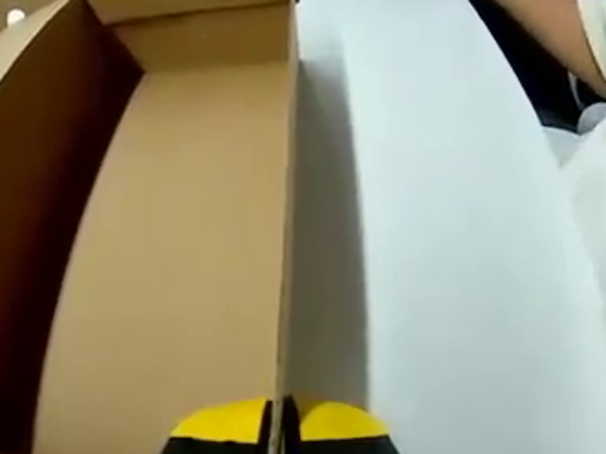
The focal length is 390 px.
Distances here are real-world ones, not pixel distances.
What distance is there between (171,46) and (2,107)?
5.68 inches

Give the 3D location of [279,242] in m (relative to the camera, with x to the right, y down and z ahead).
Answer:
(-0.012, 0.008, 0.195)

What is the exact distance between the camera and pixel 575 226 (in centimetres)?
19.8

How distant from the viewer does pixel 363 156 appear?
0.746 feet

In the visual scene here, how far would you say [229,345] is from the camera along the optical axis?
0.546ft

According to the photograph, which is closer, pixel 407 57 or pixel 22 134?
pixel 22 134

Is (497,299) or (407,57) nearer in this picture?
(497,299)

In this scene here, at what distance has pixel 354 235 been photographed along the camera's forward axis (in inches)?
7.85

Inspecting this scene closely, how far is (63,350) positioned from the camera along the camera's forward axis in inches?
6.45

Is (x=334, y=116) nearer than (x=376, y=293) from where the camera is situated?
No

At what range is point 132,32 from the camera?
0.245m

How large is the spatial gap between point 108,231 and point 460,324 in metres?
0.195

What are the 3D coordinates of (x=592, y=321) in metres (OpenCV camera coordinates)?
(0.163, 0.051, 0.166)

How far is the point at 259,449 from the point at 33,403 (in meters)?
0.151

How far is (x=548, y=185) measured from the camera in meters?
0.214

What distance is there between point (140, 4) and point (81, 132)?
0.102m

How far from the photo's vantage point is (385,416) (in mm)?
152

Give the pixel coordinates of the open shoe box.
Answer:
(97, 191)
